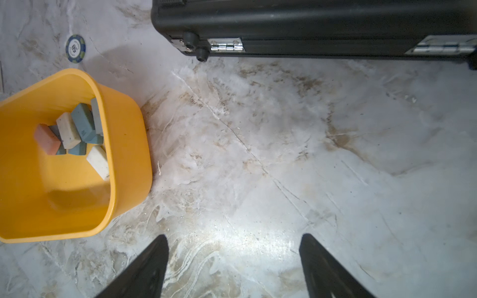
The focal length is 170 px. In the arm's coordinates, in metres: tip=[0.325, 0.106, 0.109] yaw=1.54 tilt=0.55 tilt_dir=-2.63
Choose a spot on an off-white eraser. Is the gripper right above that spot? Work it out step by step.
Off-white eraser: pixel (68, 131)
Spot straight below the gripper: (262, 197)
Offset right in the picture ≈ -0.269 m
Offset up in the picture ≈ 0.070 m
Picture right, in the arm's axes = (cos(yaw), sin(yaw)) = (cos(1.54), sin(1.54)) = (0.031, 1.000)
Picture up, in the arm's axes = (-sin(yaw), cos(yaw)) = (-1.000, 0.031)
Move = offset right × picture right + offset up × picture up = -0.269 × (0.031, 1.000) + 0.070 × (-1.000, 0.031) = (-0.078, -0.267) m
Goal = tip + move = (0.325, 0.106) + (-0.078, -0.267) = (0.247, -0.161) m
Distance to move = √((-0.078)² + (-0.267)²) = 0.278 m
Lined up (within 0.02 m)? 0.278 ≥ 0.02, so no
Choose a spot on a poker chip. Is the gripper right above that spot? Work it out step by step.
Poker chip: pixel (75, 44)
Spot straight below the gripper: (262, 197)
Offset right in the picture ≈ -0.286 m
Offset up in the picture ≈ 0.198 m
Picture right, in the arm's axes = (cos(yaw), sin(yaw)) = (cos(1.54), sin(1.54)) = (0.031, 1.000)
Picture up, in the arm's axes = (-sin(yaw), cos(yaw)) = (-1.000, 0.031)
Move = offset right × picture right + offset up × picture up = -0.286 × (0.031, 1.000) + 0.198 × (-1.000, 0.031) = (-0.207, -0.280) m
Goal = tip + move = (0.325, 0.106) + (-0.207, -0.280) = (0.118, -0.174) m
Distance to move = √((-0.207)² + (-0.280)²) = 0.348 m
Lined up (within 0.02 m)? 0.348 ≥ 0.02, so no
